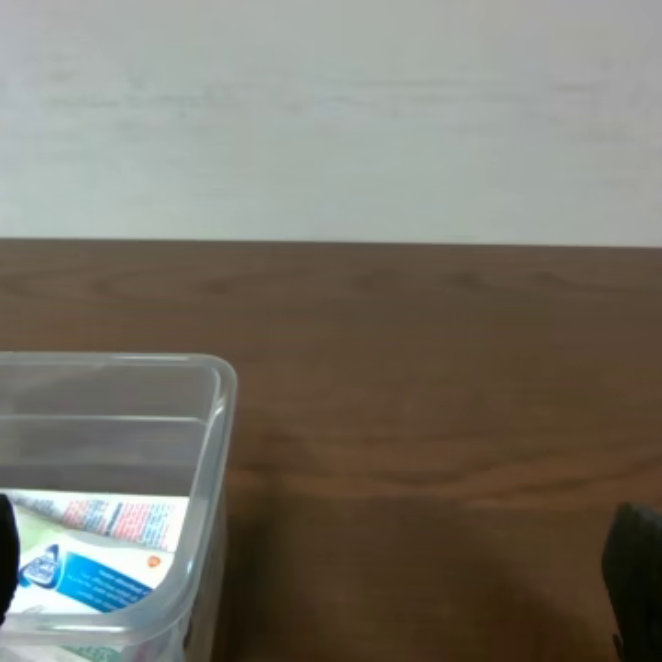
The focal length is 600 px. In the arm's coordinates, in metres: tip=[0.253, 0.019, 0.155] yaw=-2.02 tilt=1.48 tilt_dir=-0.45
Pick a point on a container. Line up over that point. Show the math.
Container: pixel (43, 422)
Spot straight below the gripper: below the picture
Gap right in the picture: about -0.136 m
Gap up in the picture: about 0.162 m
Picture right, in the arm's axes = (cos(yaw), sin(yaw)) = (cos(-2.02), sin(-2.02)) = (-0.434, -0.901)
Picture up, in the arm's axes = (-sin(yaw), cos(yaw)) = (0.901, -0.434)
Move = gap right * picture right + gap up * picture up = -0.136 * (-0.434, -0.901) + 0.162 * (0.901, -0.434) = (0.205, 0.052) m
New position = tip + move = (0.253, 0.019) + (0.205, 0.052) = (0.458, 0.071) m
Length of the move = sqrt(0.205^2 + 0.052^2) = 0.211 m
Already lined up (within 0.02 m)? 0.211 >= 0.02, so no
